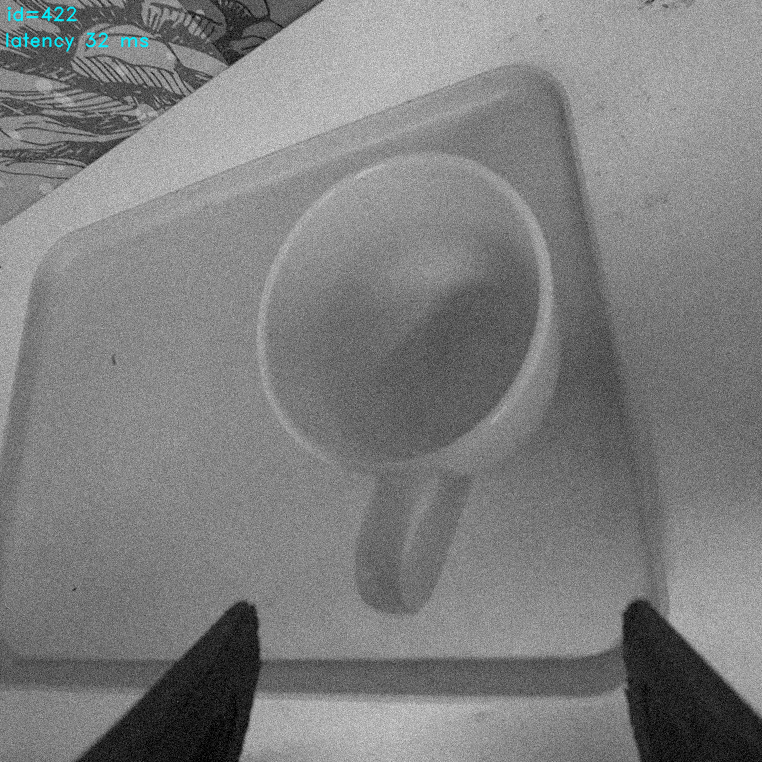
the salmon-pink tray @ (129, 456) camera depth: 27.4cm
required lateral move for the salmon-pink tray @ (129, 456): left
